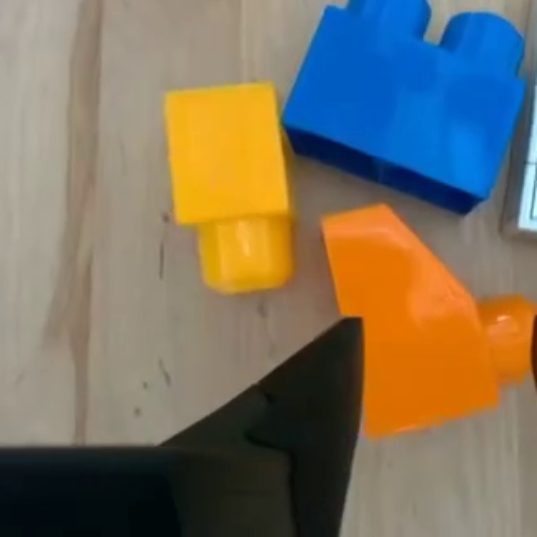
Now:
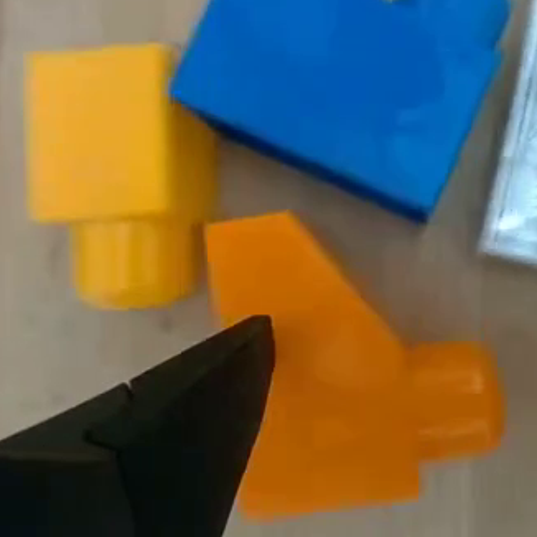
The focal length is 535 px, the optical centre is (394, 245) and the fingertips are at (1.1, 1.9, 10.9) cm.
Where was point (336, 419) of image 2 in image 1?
[434, 357]
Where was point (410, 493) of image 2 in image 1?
[490, 403]
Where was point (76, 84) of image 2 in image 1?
[208, 114]
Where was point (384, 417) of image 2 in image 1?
[469, 351]
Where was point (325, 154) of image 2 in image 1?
[408, 159]
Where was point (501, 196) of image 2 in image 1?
[529, 188]
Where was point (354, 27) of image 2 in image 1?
[419, 67]
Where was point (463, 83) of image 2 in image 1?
[504, 106]
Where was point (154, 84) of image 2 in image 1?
[273, 112]
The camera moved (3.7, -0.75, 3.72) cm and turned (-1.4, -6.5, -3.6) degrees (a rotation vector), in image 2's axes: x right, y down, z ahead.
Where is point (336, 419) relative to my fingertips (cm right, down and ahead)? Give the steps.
Match in image 1: (434, 357)
Lens distortion: small
Without the rotation = (434, 357) rotated by (1.4, 6.5, 3.6) degrees = (489, 349)
Parallax in x = 489 - 336 = 153 px
Pixels from centre = 489 - 394 = 95 px
Depth = (focal length * move right - pixels from centre * move ahead) / parallax = (535 * 3.7 - 95 * 3.72) / 153 = (1979.5 - 353.4) / 153 = 1626.1 / 153 = 10.6 cm
Right of the camera = (x - centre x) * depth / focal length = (336 - 394) * 10.6 / 535 = -1.1 cm
Down from the camera = (y - centre y) * depth / focal length = (419 - 245) * 10.6 / 535 = 3.4 cm
Offset = (right, down, depth) - fingertips = (-1.1, 3.4, 10.6) - (1.1, 1.9, 10.9) = (-2.2, 1.5, -0.3) cm
Between the fingers? maybe
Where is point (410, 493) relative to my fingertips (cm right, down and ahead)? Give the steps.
Match in image 1: (490, 403)
Lens distortion: small
Without the rotation = (490, 403) rotated by (1.4, 6.5, 3.6) degrees = (543, 401)
Parallax in x = 543 - 410 = 133 px
Pixels from centre = 543 - 394 = 149 px
Depth = (focal length * move right - pixels from centre * move ahead) / parallax = (535 * 3.7 - 149 * 3.72) / 133 = (1979.5 - 554.28) / 133 = 1425.22 / 133 = 10.7 cm
Right of the camera = (x - centre x) * depth / focal length = (410 - 394) * 10.7 / 535 = 0.3 cm
Down from the camera = (y - centre y) * depth / focal length = (493 - 245) * 10.7 / 535 = 5.0 cm
Offset = (right, down, depth) - fingertips = (0.3, 5.0, 10.7) - (1.1, 1.9, 10.9) = (-0.8, 3.1, -0.2) cm
Between the fingers? no
